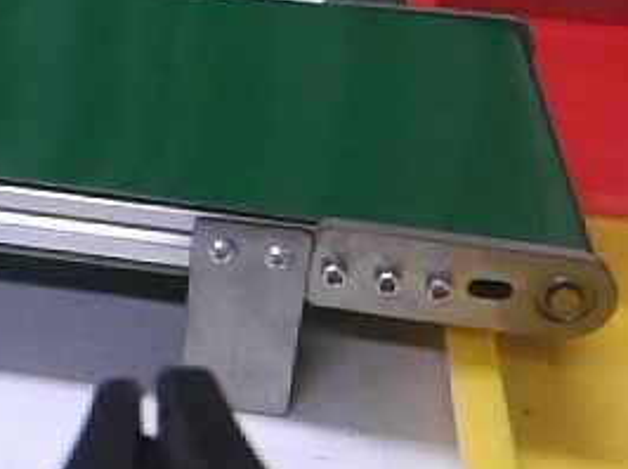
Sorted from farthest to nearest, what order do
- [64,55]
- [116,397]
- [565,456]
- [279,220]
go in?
[64,55], [565,456], [279,220], [116,397]

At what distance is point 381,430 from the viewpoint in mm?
358

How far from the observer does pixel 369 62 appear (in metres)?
0.405

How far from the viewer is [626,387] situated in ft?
1.259

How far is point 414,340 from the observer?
394mm

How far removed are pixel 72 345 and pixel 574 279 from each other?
156 mm

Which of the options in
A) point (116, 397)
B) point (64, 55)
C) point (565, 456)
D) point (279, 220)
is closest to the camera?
point (116, 397)

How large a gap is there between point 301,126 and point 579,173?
173mm

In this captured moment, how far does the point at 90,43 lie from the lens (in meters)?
0.393

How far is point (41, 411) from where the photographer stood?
344 millimetres

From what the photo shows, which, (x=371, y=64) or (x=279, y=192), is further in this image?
(x=371, y=64)

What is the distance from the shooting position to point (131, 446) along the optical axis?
0.098 metres

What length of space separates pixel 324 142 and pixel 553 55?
0.262 metres

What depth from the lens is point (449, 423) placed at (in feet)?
1.194

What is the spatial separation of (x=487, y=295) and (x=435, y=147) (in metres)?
0.057

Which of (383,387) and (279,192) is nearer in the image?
(279,192)

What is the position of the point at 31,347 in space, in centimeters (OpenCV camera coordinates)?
(-9.0, 3.7, 36.6)

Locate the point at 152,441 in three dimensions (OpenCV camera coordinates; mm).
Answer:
(-14, 18, 100)

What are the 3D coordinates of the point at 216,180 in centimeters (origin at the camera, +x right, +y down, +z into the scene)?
(-2.8, -1.5, 33.1)

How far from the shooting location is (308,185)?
0.334 m

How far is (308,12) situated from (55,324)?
15.0cm

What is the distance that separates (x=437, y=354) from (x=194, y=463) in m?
0.299
